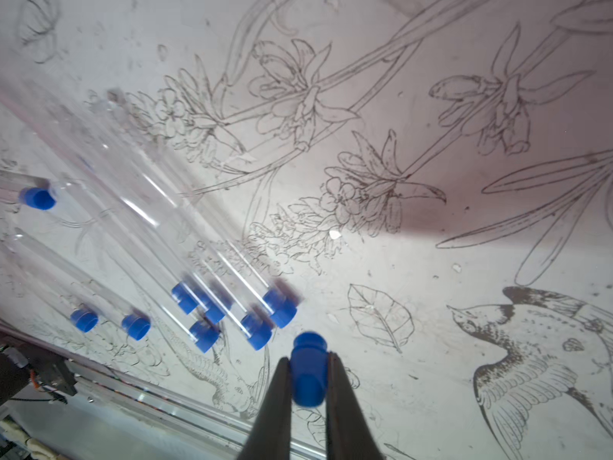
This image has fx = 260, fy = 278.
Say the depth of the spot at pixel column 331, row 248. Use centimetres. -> 14.1 centimetres.
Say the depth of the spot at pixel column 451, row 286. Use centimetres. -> 12.7 centimetres.
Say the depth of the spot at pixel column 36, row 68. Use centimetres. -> 16.0 centimetres.
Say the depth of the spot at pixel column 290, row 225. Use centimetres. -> 14.3 centimetres.
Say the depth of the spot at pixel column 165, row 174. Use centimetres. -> 15.8 centimetres.
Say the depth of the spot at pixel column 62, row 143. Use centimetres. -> 17.9 centimetres.
